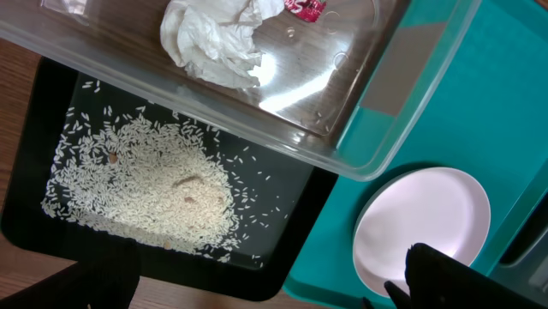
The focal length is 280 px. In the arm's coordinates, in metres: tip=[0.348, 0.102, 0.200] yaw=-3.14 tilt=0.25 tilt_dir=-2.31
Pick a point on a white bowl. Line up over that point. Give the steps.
White bowl: pixel (426, 209)
Where the gripper would land: (240, 135)
Gap right in the image: about 0.235 m
Gap up in the image: about -0.100 m
Image right, in the arm's axes = (cos(yaw), sin(yaw)) = (cos(-3.14), sin(-3.14)) = (-1.000, -0.002)
Image up, in the arm's axes = (-sin(yaw), cos(yaw)) = (0.002, -1.000)
Move = gap right * image right + gap up * image up = 0.235 * (-1.000, -0.002) + (-0.100) * (0.002, -1.000) = (-0.235, 0.100) m
Target = tip + move = (0.348, 0.102) + (-0.235, 0.100) = (0.113, 0.202) m
Length of the move = sqrt((-0.235)^2 + 0.100^2) = 0.255 m
Lined up before moving (within 0.02 m)? 0.255 >= 0.02, so no
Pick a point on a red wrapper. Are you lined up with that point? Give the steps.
Red wrapper: pixel (305, 13)
Where the gripper would land: (240, 135)
Gap right in the image: about 0.061 m
Gap up in the image: about 0.117 m
Image right, in the arm's axes = (cos(yaw), sin(yaw)) = (cos(-3.14), sin(-3.14)) = (-1.000, -0.002)
Image up, in the arm's axes = (-sin(yaw), cos(yaw)) = (0.002, -1.000)
Move = gap right * image right + gap up * image up = 0.061 * (-1.000, -0.002) + 0.117 * (0.002, -1.000) = (-0.061, -0.117) m
Target = tip + move = (0.348, 0.102) + (-0.061, -0.117) = (0.287, -0.015) m
Length of the move = sqrt((-0.061)^2 + (-0.117)^2) = 0.132 m
Lined up (within 0.02 m)? 0.132 >= 0.02, so no
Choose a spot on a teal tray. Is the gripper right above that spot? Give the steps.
Teal tray: pixel (480, 131)
Where the gripper would land: (240, 135)
Gap right in the image: about 0.295 m
Gap up in the image: about -0.002 m
Image right, in the arm's axes = (cos(yaw), sin(yaw)) = (cos(-3.14), sin(-3.14)) = (-1.000, -0.002)
Image up, in the arm's axes = (-sin(yaw), cos(yaw)) = (0.002, -1.000)
Move = gap right * image right + gap up * image up = 0.295 * (-1.000, -0.002) + (-0.002) * (0.002, -1.000) = (-0.295, 0.001) m
Target = tip + move = (0.348, 0.102) + (-0.295, 0.001) = (0.053, 0.103) m
Length of the move = sqrt((-0.295)^2 + 0.001^2) = 0.295 m
Lined up (within 0.02 m)? 0.295 >= 0.02, so no
